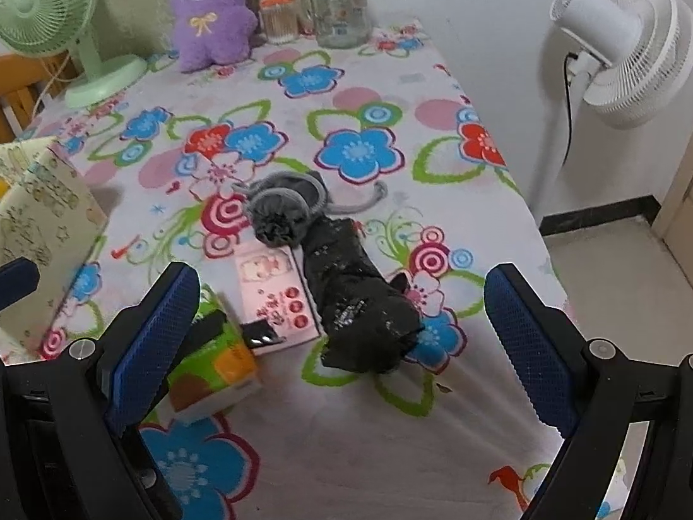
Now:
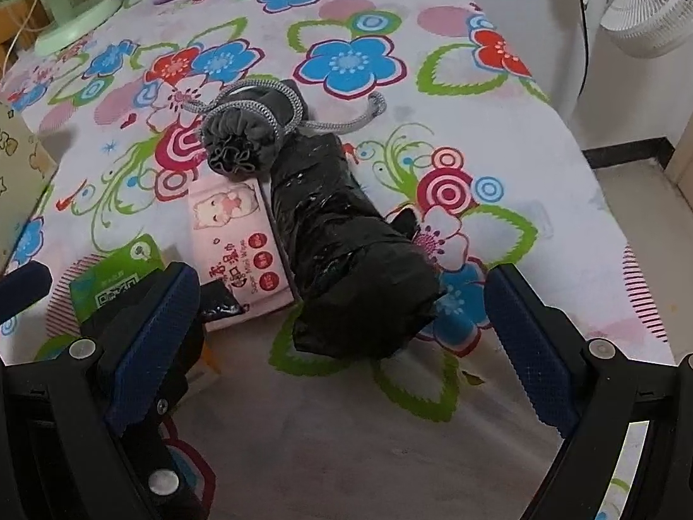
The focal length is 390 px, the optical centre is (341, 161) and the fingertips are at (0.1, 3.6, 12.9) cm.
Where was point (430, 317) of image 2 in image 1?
[413, 344]
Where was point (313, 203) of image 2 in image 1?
[335, 267]
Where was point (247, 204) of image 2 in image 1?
[283, 265]
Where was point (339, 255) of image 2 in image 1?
[354, 303]
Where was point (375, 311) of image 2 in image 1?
[376, 340]
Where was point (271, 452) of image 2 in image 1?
[301, 440]
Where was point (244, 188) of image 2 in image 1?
[280, 253]
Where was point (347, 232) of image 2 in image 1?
[360, 288]
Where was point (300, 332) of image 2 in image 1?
[323, 355]
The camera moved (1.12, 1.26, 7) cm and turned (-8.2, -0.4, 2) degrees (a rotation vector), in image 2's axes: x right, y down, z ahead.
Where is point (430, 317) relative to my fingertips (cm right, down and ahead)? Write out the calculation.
Same point in image 1: (413, 344)
Lens distortion: too large to triangulate
Depth ≈ 11.7 cm
Right of the camera ≈ 2.9 cm
Down from the camera ≈ 5.1 cm
Offset = (right, down, depth) − fingertips = (2.9, 5.1, 11.7) − (0.1, 3.6, 12.9) = (2.8, 1.5, -1.2) cm
If I closed now, would that point be between the fingertips? maybe
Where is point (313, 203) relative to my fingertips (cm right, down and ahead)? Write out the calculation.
Same point in image 1: (335, 267)
Lens distortion: small
Corrected for the turn = (335, 267) rotated by (8.2, 0.4, -2) degrees = (340, 209)
Shift in x = 340 − 313 = 27 px
Pixels from centre = 340 − 341 = -1 px
Depth = (focal length × move right − pixels from centre × move ahead) / shift = (390 × 1.12 − (-1) × 7) / 27 = (436.8 − (-7)) / 27 = 443.8 / 27 = 16.4 cm
Right of the camera = (x − centre x) × depth / focal length = (313 − 341) × 16.4 / 390 = -1.2 cm
Down from the camera = (y − centre y) × depth / focal length = (203 − 161) × 16.4 / 390 = 1.8 cm
Offset = (right, down, depth) − fingertips = (-1.2, 1.8, 16.4) − (0.1, 3.6, 12.9) = (-1.3, -1.8, 3.5) cm
If I closed now, would that point be between the fingertips? no
